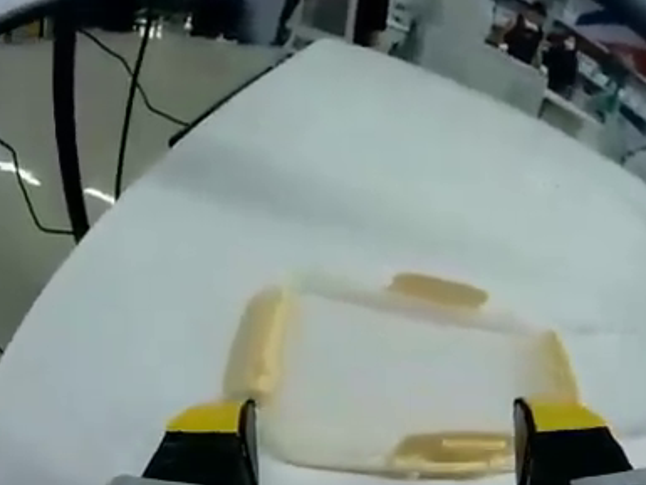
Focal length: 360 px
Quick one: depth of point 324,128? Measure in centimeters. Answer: About 41.5cm from the camera.
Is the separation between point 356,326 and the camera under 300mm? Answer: yes
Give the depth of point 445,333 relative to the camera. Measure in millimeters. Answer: Maybe 215mm.
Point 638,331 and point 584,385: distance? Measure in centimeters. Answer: Roughly 14.6cm.
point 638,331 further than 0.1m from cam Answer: yes
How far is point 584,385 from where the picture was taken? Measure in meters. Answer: 0.195m, roughly.
